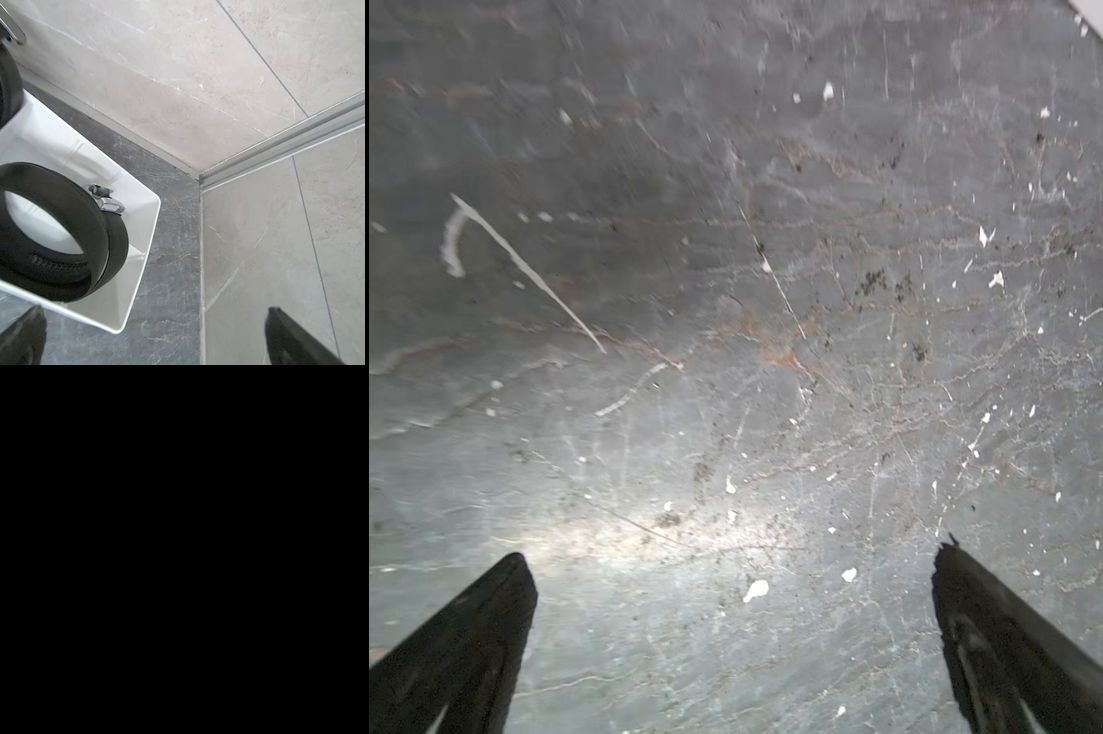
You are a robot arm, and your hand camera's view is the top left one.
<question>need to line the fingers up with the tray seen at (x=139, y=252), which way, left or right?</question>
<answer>left</answer>
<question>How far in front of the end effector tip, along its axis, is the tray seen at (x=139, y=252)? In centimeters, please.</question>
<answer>14.4</answer>
